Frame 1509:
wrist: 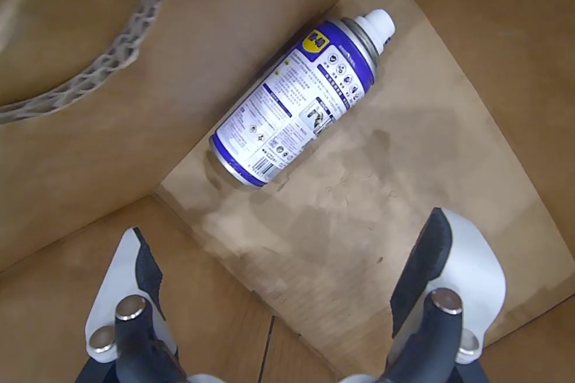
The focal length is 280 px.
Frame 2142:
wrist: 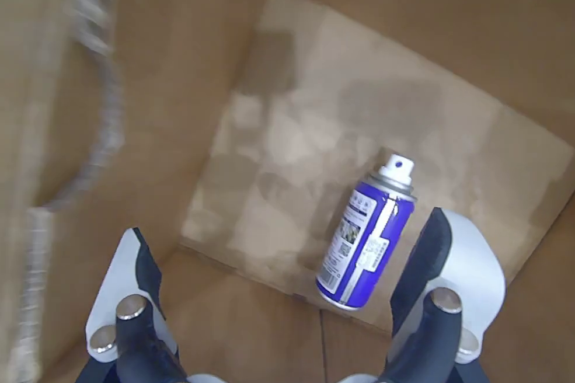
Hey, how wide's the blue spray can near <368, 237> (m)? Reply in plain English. About 0.04 metres, judging by the image.
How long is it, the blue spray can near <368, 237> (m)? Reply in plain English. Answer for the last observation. It's about 0.12 metres long.
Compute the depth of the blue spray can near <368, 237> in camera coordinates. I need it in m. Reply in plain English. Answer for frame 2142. The camera is 0.19 metres from the blue spray can near <368, 237>.
